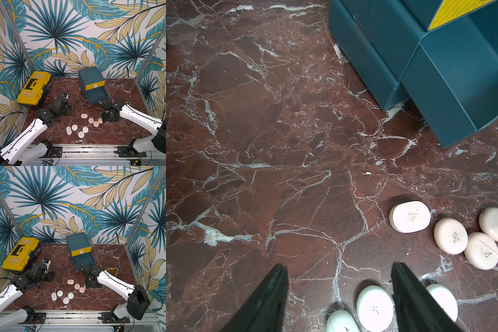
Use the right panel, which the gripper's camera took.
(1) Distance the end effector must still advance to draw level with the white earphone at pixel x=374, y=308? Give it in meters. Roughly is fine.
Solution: Close to 0.08 meters.
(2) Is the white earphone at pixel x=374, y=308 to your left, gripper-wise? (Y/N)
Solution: N
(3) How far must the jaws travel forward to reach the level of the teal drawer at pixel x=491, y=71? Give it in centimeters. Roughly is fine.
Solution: 26 centimeters ahead.
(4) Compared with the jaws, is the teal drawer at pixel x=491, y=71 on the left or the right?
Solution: right
